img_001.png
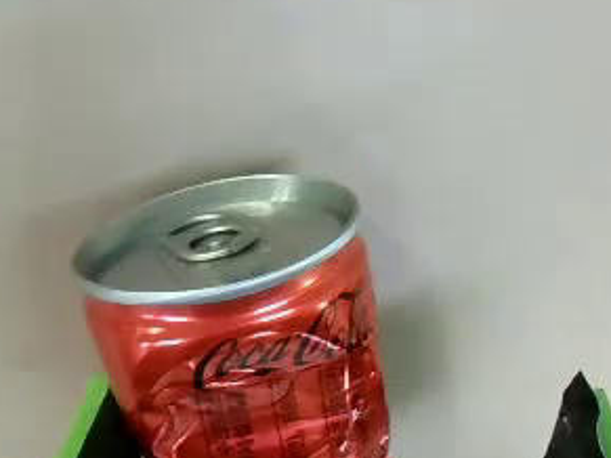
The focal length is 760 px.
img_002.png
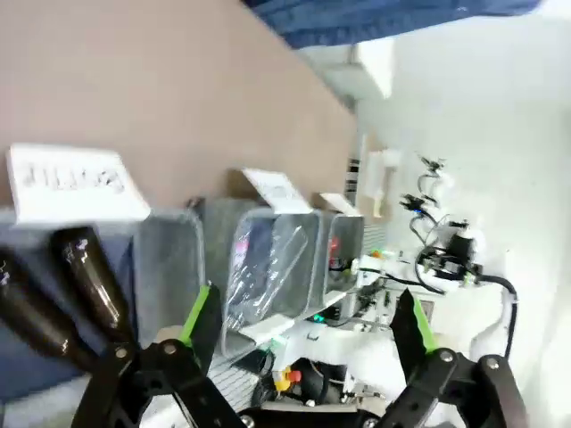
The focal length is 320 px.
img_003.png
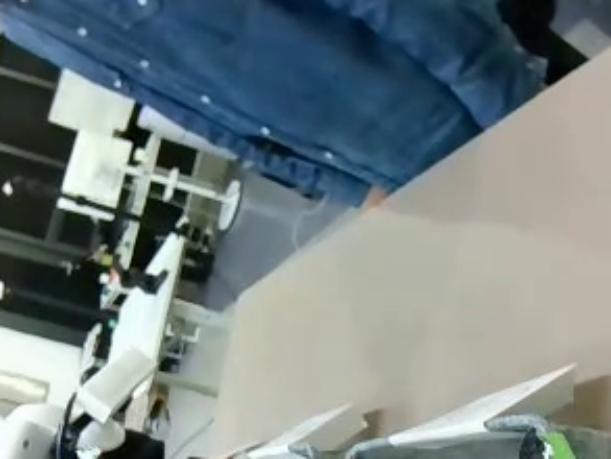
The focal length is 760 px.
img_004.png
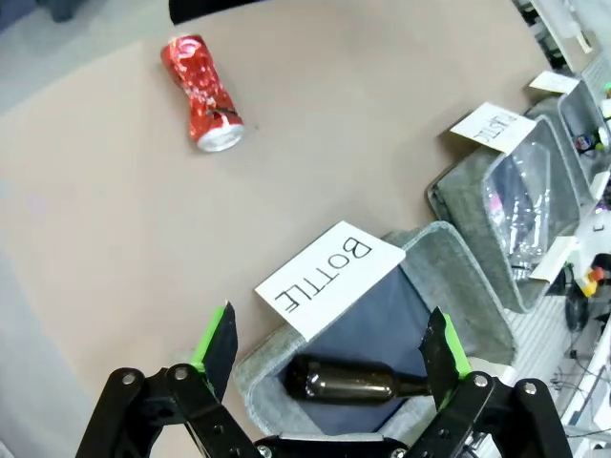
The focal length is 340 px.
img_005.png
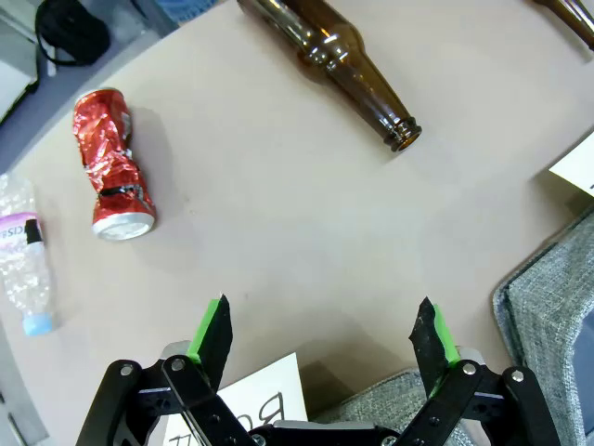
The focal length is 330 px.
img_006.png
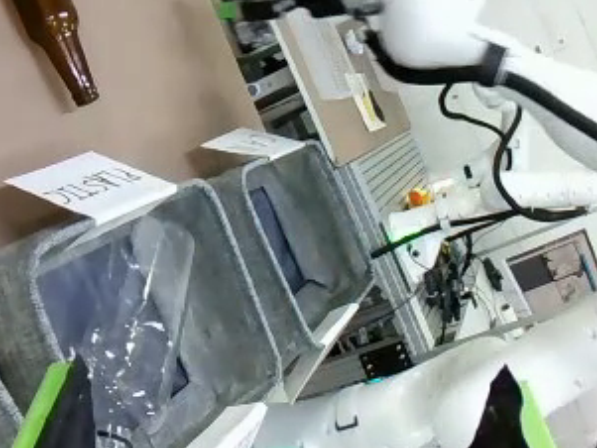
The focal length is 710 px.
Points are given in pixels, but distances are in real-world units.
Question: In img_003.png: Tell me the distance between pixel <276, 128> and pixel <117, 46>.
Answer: 21.5 centimeters

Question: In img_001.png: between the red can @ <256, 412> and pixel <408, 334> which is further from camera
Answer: Pixel <408, 334>

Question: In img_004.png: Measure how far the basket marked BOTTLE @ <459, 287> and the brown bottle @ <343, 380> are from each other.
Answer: 17.2 centimeters

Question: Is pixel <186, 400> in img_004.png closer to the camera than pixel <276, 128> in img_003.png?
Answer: Yep

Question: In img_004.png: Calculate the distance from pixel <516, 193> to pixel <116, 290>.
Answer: 48.7 centimeters

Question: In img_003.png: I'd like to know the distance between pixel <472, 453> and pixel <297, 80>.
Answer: 48.8 centimeters

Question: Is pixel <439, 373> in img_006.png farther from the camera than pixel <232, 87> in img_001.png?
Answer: Yep

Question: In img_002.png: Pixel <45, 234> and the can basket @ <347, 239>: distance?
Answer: 80.0 centimeters

